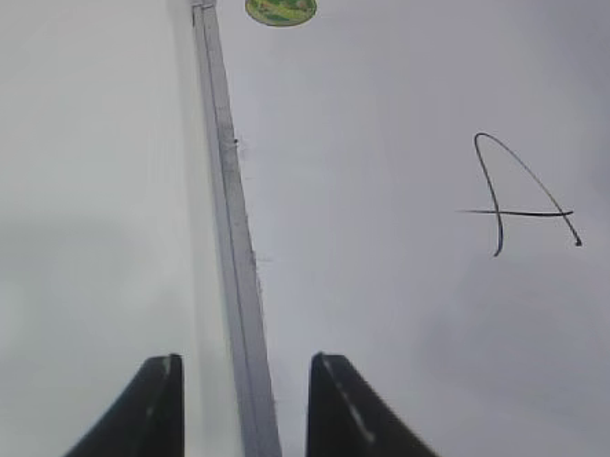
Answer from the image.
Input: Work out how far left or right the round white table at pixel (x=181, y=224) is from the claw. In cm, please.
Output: no round white table in this image
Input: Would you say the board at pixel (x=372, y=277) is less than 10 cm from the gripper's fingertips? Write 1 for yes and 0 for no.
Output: 0
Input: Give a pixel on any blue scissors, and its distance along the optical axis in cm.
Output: not visible
